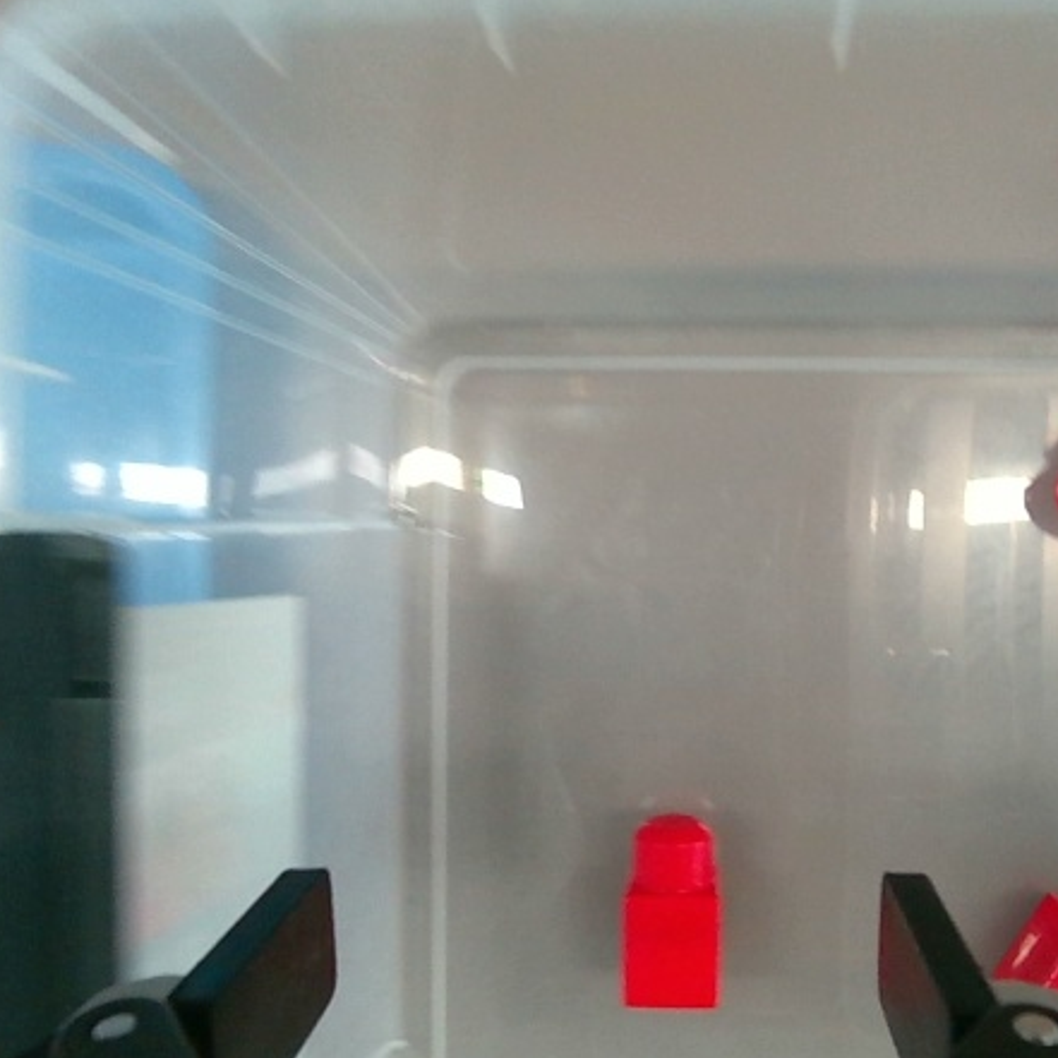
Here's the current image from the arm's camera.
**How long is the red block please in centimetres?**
Roughly 6.1 centimeters

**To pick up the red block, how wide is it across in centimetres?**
Roughly 3.1 centimeters

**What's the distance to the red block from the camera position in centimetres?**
Roughly 29.5 centimeters

